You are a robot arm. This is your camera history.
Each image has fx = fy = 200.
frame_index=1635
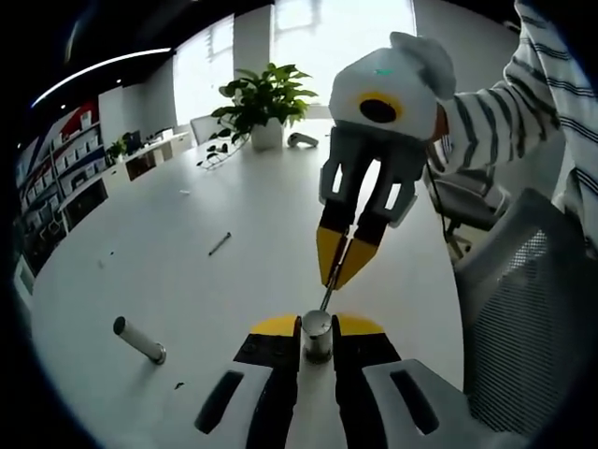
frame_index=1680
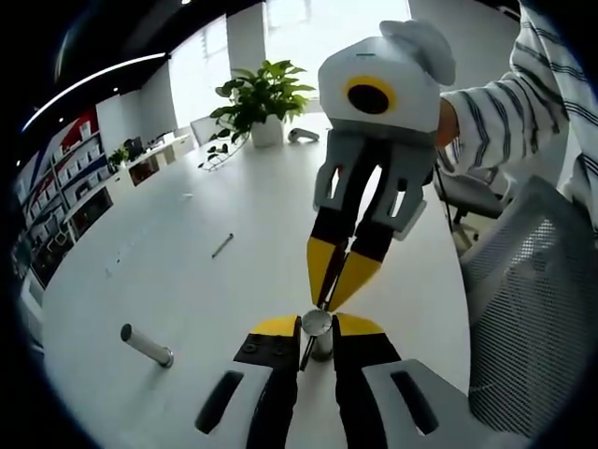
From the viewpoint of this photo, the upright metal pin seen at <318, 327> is 12.0 centimetres away.
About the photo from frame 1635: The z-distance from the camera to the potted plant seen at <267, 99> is 60.7 centimetres.
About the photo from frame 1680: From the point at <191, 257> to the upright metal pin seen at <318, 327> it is 24.2 centimetres.
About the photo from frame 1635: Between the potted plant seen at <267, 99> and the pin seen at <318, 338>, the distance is 75.8 centimetres.
